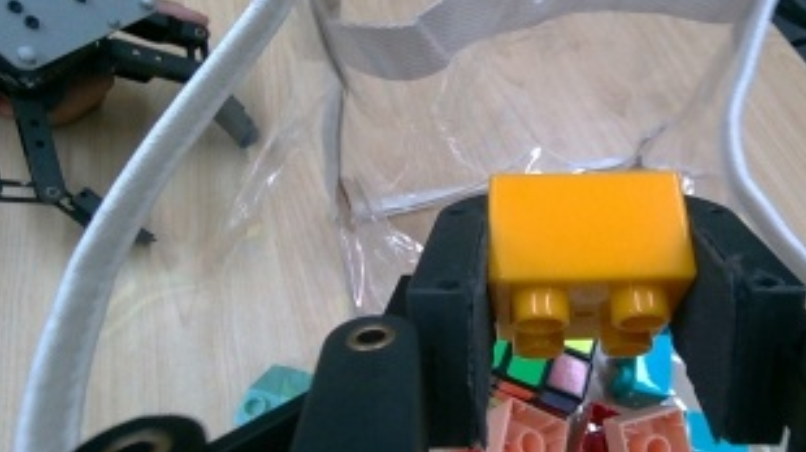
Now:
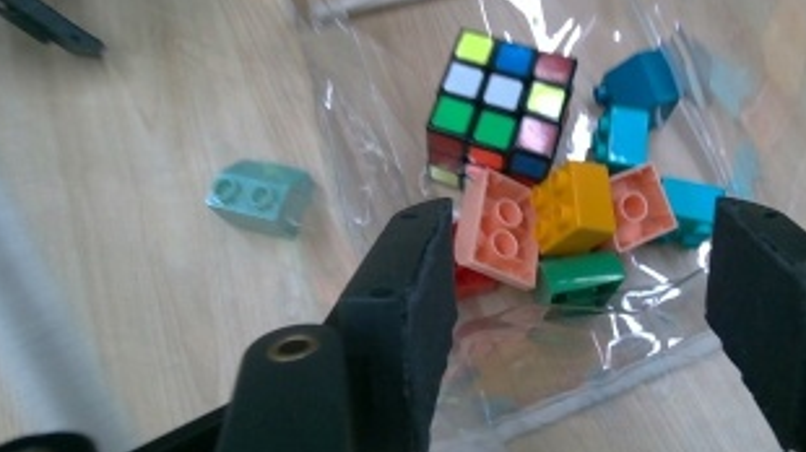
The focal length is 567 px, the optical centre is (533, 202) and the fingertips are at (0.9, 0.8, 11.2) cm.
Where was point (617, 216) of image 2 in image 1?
out of view
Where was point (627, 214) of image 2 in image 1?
out of view
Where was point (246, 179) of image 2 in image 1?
[275, 397]
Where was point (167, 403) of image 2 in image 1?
out of view
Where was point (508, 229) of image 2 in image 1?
out of view
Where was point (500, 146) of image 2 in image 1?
[531, 383]
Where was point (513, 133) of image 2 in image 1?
[544, 373]
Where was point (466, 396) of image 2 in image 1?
out of view
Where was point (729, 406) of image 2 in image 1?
out of view
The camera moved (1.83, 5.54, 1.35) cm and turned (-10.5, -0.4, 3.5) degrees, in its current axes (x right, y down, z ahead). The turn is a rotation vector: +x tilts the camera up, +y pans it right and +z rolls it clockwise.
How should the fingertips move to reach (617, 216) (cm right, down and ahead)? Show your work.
In image 1: out of view, so can't triangulate
Depth ≈ 24.7 cm
Right of the camera = (x - centre x) * depth / focal length = (617 - 533) * 24.7 / 567 = 3.7 cm
Down from the camera = (y - centre y) * depth / focal length = (216 - 202) * 24.7 / 567 = 0.6 cm
From the fingertips = (right, down, depth) - fingertips = (3.7, 0.6, 24.7) - (0.9, 0.8, 11.2) = (2.8, -0.2, 13.5) cm
If I closed now, would that point be between the fingertips? no
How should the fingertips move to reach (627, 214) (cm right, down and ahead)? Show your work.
In image 1: out of view, so can't triangulate
Depth ≈ 25.3 cm
Right of the camera = (x - centre x) * depth / focal length = (627 - 533) * 25.3 / 567 = 4.2 cm
Down from the camera = (y - centre y) * depth / focal length = (214 - 202) * 25.3 / 567 = 0.5 cm
From the fingertips = (right, down, depth) - fingertips = (4.2, 0.5, 25.3) - (0.9, 0.8, 11.2) = (3.3, -0.3, 14.1) cm
If I closed now, would that point be between the fingertips? no
